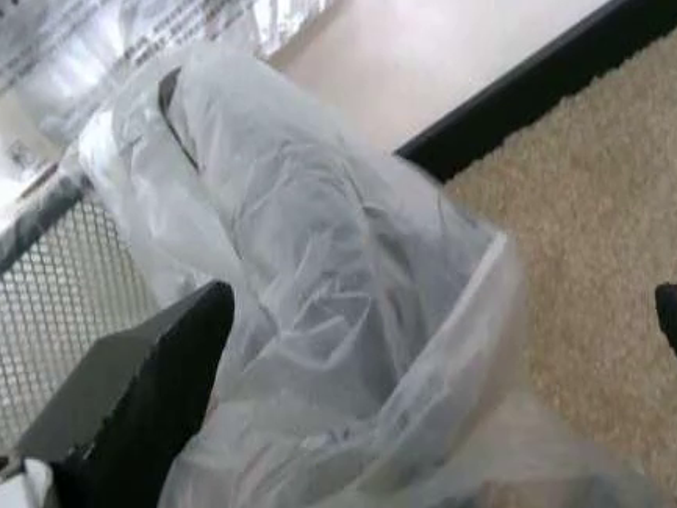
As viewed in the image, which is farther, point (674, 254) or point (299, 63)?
point (299, 63)

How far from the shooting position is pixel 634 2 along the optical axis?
1.408ft

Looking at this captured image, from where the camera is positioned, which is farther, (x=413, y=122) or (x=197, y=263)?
(x=413, y=122)

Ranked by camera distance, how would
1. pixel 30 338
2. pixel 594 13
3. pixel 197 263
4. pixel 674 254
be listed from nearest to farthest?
pixel 197 263, pixel 30 338, pixel 674 254, pixel 594 13

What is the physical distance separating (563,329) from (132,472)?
0.348 metres

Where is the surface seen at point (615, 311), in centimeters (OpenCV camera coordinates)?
(20.1, 3.1, 34.9)

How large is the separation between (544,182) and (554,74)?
79mm

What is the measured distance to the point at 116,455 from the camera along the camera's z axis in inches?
3.16

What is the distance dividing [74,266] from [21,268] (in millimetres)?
19

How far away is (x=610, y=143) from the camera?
1.386 feet

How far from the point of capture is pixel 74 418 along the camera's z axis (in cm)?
8.0

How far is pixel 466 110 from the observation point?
47.1 cm

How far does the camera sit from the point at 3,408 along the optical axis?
22.0 cm

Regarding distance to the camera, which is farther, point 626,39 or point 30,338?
point 626,39

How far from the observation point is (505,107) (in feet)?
1.544

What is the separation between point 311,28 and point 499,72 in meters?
0.172

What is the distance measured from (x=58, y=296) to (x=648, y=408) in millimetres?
334

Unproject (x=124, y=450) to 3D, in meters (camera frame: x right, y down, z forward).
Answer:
(-0.033, 0.023, 0.082)

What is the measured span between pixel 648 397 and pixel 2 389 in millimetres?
353

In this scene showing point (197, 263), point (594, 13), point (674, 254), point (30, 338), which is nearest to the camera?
point (197, 263)

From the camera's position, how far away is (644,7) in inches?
16.98

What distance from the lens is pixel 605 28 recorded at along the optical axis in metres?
0.438

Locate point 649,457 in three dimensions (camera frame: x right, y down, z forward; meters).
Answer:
(0.194, 0.095, 0.293)
